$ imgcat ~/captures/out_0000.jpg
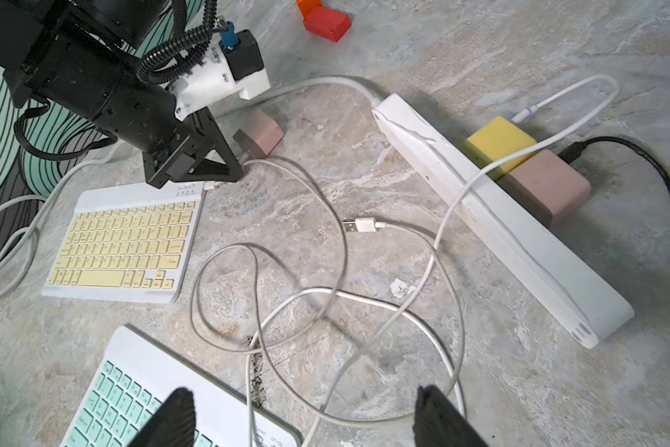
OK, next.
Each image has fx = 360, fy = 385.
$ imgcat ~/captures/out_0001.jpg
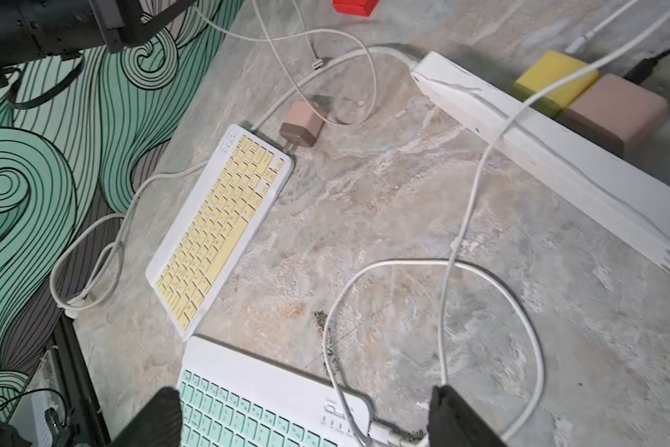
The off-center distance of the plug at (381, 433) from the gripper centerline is 6 cm right.
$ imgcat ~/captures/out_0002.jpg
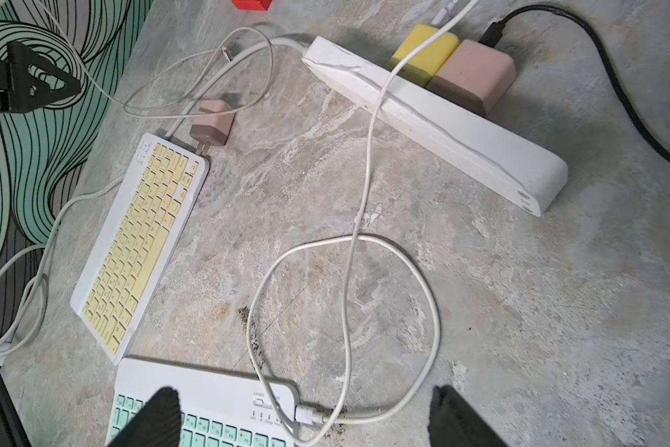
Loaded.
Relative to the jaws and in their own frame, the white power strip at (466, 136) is 10 cm right, 3 cm up and 15 cm forward.
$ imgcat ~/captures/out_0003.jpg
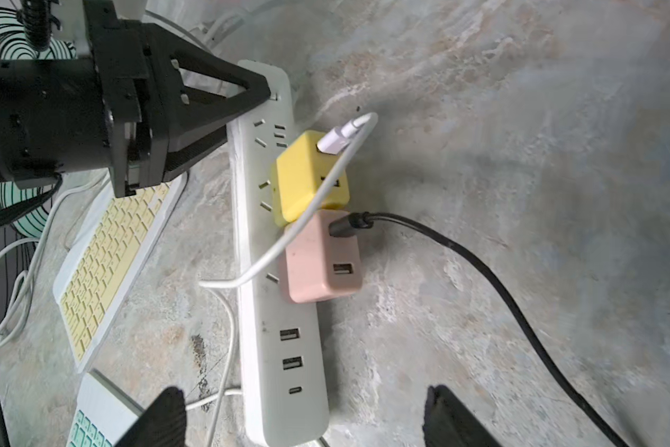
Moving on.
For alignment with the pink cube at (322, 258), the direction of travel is right.
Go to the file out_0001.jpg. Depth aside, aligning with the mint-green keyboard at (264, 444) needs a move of 3 cm left and 24 cm down.
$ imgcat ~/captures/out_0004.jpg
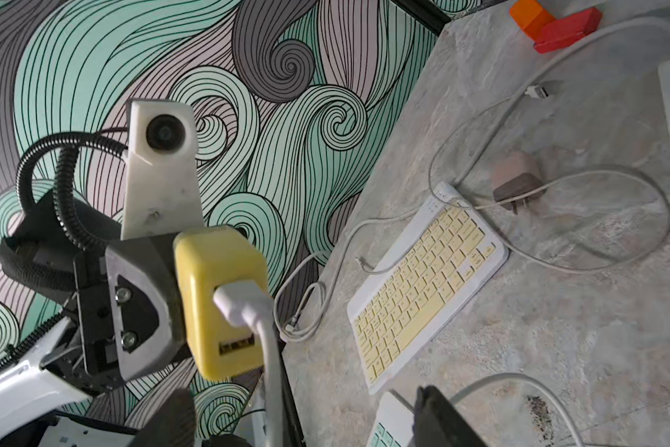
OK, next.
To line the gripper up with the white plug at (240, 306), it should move 2 cm left and 1 cm up.
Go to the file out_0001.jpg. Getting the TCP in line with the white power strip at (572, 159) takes 17 cm right and 1 cm up.
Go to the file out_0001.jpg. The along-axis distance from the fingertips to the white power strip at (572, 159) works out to 14 cm.
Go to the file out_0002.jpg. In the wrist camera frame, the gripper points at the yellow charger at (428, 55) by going up.
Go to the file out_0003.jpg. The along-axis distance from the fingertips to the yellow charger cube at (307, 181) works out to 11 cm.
